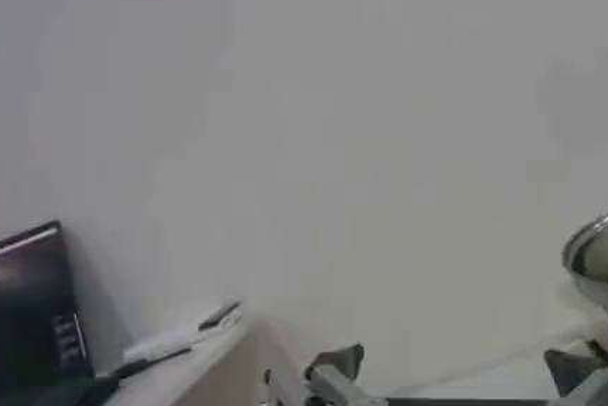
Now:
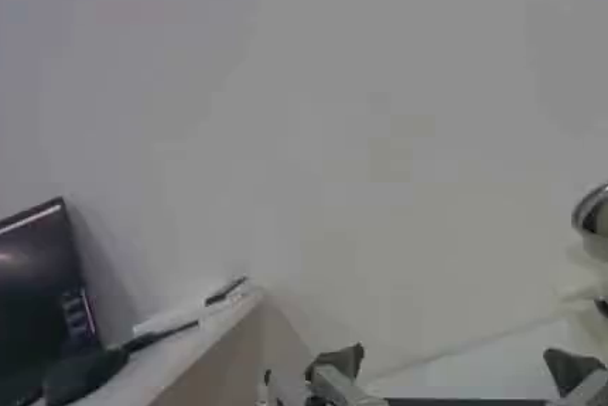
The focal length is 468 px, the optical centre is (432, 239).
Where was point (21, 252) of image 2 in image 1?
[16, 273]
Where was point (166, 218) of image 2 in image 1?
[161, 242]
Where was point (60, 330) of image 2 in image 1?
[51, 355]
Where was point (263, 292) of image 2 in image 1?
[258, 315]
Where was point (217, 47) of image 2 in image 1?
[217, 77]
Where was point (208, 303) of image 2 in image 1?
[202, 328]
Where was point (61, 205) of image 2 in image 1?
[57, 229]
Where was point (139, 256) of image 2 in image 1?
[133, 280]
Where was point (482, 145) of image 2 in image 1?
[476, 175]
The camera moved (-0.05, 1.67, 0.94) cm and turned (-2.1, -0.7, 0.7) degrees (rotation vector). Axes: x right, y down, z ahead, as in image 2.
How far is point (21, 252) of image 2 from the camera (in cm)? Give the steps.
Same point in image 1: (16, 273)
Lens distortion: small
With the camera's turn undone = (16, 273) rotated by (2.1, 0.7, -0.7) degrees = (27, 261)
Disparity in y = 261 - 252 = 9 px, too small to triangulate
Depth ≈ 73.2 cm
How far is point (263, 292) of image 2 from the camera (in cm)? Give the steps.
Same point in image 1: (258, 315)
Lens distortion: small
With the camera's turn undone = (258, 315) rotated by (2.1, 0.7, -0.7) degrees = (266, 299)
Disparity in y = 299 - 292 = 7 px, too small to triangulate
Depth ≈ 76.4 cm
